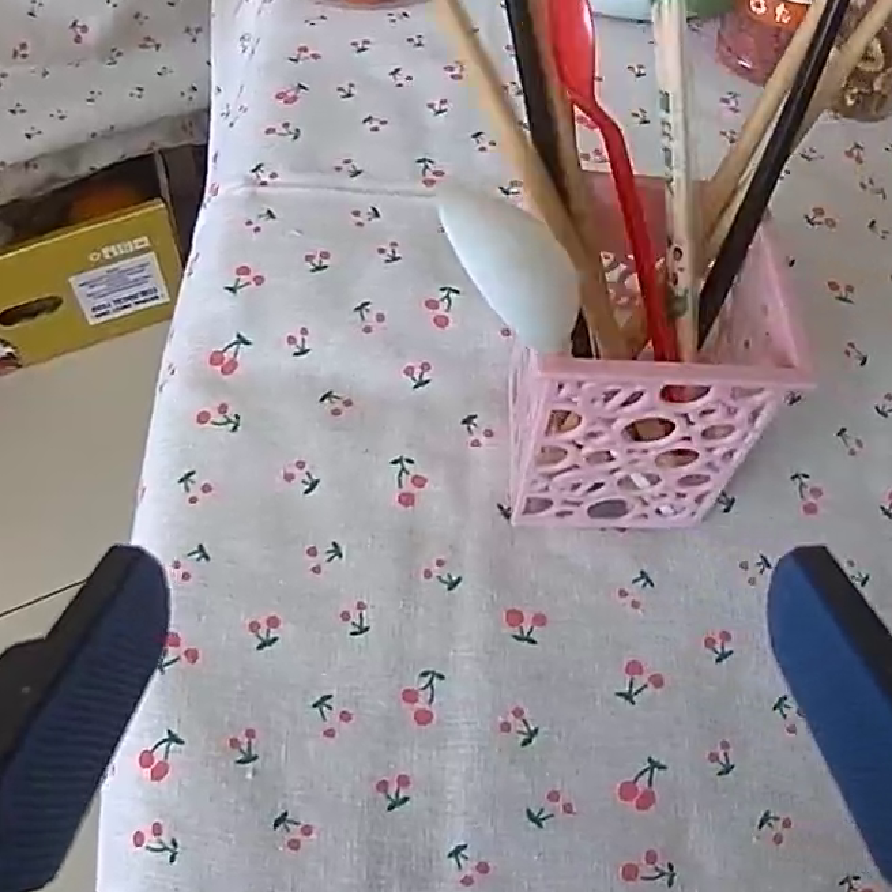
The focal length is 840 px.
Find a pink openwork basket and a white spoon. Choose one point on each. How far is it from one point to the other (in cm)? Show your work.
Pink openwork basket: at (610, 444), depth ≈ 23.8 cm
White spoon: at (519, 267), depth ≈ 19.3 cm
Gap in the image plane ≈ 5.6 cm
Depth gap = 23.8 - 19.3 = 4.5 cm
Distance = sqrt(gap in the image plane^2 + depth gap^2) = sqrt(5.6^2 + 4.5^2) = 7.2 cm
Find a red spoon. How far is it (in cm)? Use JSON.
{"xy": [572, 40], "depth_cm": 20.7}
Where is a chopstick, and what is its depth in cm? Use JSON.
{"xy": [527, 155], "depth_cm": 21.0}
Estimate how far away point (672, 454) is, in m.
0.248
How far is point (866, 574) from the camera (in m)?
0.275
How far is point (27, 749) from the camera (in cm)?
6.7
